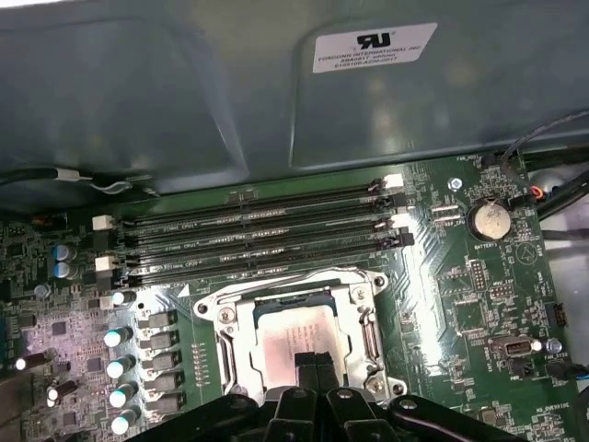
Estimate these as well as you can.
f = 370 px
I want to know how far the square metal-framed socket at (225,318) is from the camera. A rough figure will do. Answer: Looking through the camera, the square metal-framed socket at (225,318) is about 0.19 m away.
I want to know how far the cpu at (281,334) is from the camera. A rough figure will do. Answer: From the lens, the cpu at (281,334) is about 0.18 m away.
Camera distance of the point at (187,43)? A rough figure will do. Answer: The estimated depth of the point at (187,43) from the camera is 0.08 m.
